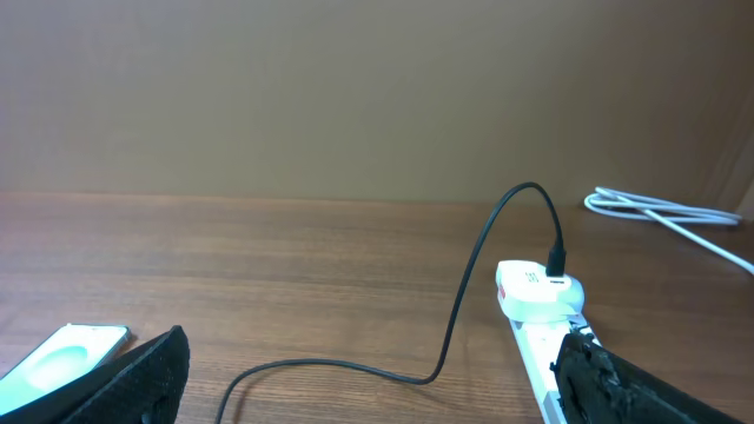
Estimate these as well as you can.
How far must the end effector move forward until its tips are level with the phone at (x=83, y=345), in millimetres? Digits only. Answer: 180
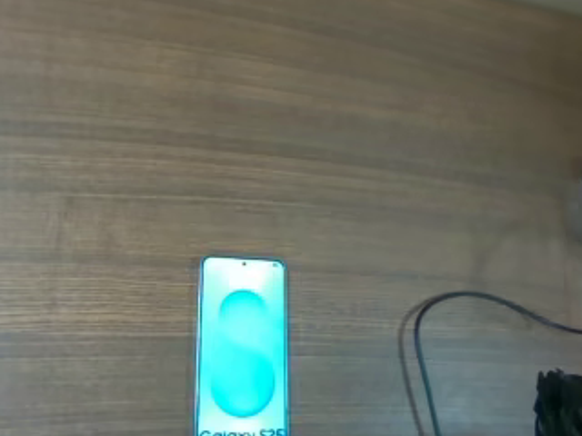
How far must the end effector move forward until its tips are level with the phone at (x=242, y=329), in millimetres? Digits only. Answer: 293
